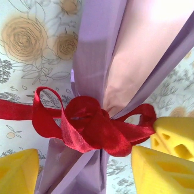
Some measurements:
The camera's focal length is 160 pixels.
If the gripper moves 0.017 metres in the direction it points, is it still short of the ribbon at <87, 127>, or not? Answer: yes
